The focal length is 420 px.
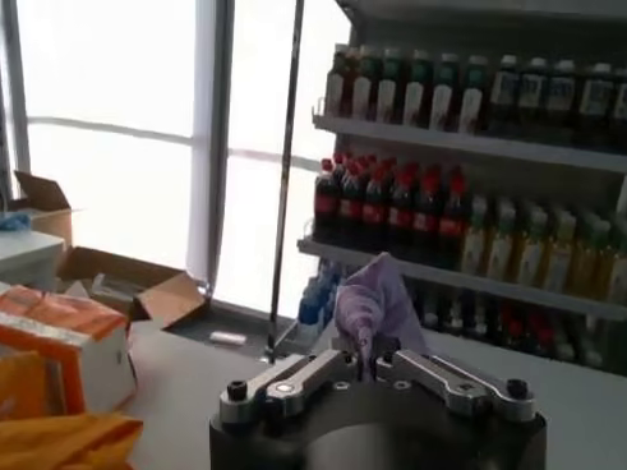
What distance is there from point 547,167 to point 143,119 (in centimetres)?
183.4

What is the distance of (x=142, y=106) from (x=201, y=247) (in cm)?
74.9

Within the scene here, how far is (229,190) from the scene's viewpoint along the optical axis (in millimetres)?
2047

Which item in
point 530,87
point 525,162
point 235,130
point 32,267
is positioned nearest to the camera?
point 32,267

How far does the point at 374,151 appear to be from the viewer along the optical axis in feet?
4.853

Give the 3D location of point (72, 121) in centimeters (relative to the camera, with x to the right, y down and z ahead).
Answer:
(-127.3, -59.6, 229.9)

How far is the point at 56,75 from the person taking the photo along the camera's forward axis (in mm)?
2265

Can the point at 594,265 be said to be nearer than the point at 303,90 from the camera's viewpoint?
Yes

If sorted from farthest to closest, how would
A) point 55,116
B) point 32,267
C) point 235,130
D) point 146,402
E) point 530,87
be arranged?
point 55,116 > point 235,130 > point 530,87 > point 32,267 > point 146,402

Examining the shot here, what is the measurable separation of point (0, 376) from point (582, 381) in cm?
64.6

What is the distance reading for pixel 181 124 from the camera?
2082 mm

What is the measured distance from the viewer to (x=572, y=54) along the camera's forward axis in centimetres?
119.6

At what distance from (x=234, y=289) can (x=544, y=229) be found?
1.500 metres

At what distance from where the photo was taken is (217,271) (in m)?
2.151

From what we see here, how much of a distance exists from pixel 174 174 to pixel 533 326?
5.755 ft

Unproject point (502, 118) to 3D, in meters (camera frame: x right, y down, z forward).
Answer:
(0.488, -0.301, 1.061)

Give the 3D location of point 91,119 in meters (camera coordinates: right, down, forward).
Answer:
(-1.150, -0.598, 2.253)

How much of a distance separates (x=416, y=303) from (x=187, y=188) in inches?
53.46

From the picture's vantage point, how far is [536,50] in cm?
122.7

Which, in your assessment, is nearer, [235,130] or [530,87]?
[530,87]

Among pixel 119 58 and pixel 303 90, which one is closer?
pixel 303 90

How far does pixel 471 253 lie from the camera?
110.6 cm

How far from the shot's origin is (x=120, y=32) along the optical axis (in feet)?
6.828
